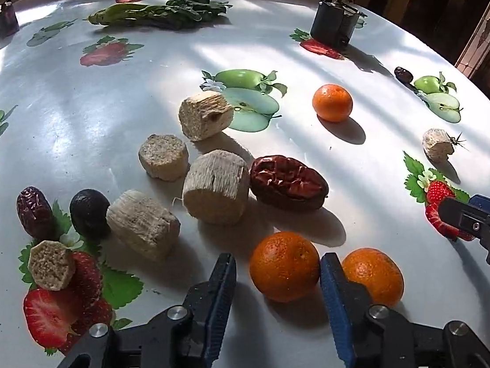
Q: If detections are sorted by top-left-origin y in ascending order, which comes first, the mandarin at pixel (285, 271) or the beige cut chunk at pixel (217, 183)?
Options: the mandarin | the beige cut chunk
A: the beige cut chunk
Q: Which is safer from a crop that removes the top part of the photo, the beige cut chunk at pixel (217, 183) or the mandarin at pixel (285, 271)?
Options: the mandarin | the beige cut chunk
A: the mandarin
